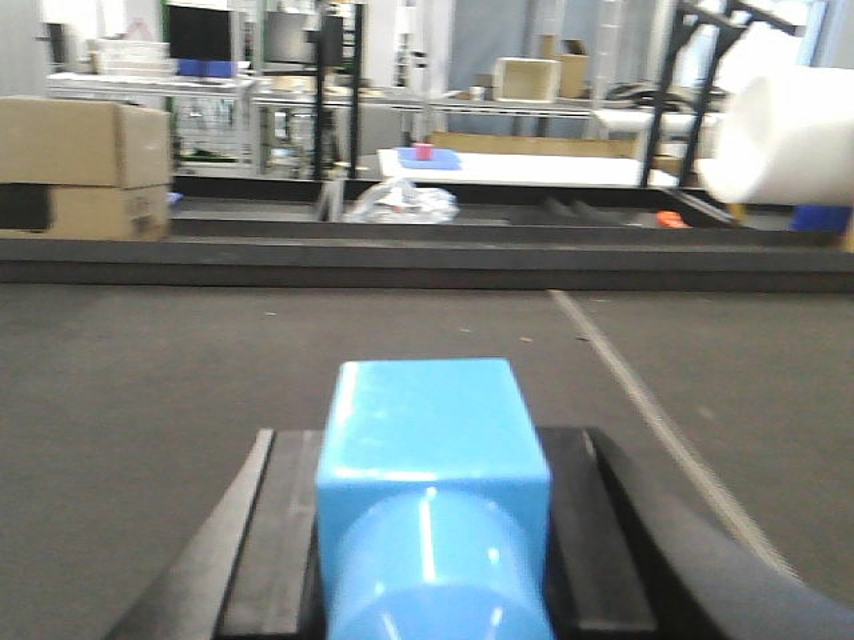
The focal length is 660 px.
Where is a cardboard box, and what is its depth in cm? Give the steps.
Position in the image: (82, 143)
Edges: (84, 184), (87, 101)
Span in pixels = sqrt((87 - 84)^2 + (184 - 101)^2) = 83 px
Physical span: about 12.2 cm
Depth = focal length * physical span / span in pixels = 660 * 12.2 / 83 = 97.0 cm
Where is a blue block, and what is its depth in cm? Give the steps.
Position in the image: (434, 479)
Edges: (318, 500), (549, 499)
Span in pixels = sqrt((549 - 318)^2 + (500 - 499)^2) = 231 px
Physical span: about 3.0 cm
Depth = focal length * physical span / span in pixels = 660 * 3.0 / 231 = 8.6 cm
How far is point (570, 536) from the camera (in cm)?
9.1
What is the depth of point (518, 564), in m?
0.077
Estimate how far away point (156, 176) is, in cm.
111.8
